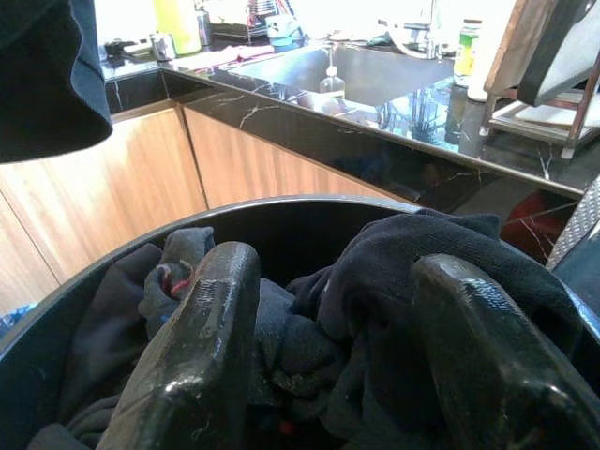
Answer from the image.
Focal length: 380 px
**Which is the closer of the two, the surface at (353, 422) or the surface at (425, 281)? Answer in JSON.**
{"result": "surface at (425, 281)"}

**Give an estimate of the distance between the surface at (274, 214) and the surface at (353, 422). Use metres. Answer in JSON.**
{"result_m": 0.17}

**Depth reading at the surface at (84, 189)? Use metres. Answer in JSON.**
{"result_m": 1.03}

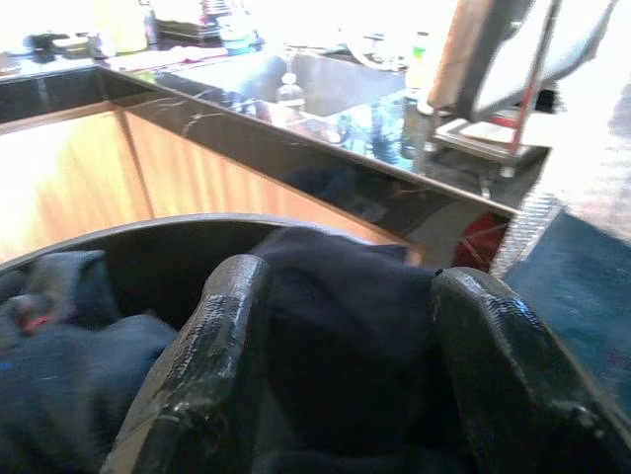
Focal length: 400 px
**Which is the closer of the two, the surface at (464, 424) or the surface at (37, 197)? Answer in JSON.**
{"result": "surface at (464, 424)"}

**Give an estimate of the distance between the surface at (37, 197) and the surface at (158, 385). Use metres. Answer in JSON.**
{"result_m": 1.16}

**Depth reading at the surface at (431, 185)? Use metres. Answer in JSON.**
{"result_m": 0.47}

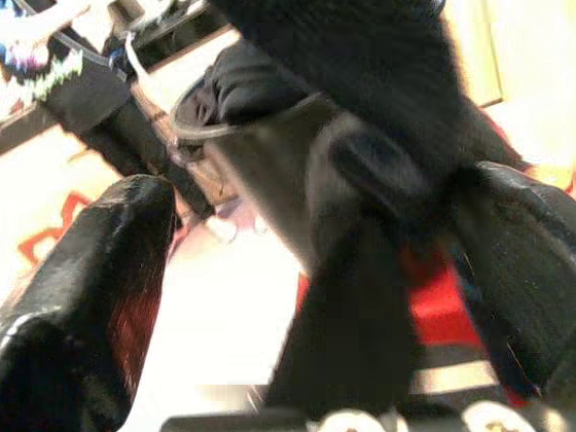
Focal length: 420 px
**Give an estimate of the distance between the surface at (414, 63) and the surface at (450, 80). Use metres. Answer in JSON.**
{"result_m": 0.01}

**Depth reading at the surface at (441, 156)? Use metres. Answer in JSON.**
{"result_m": 0.08}

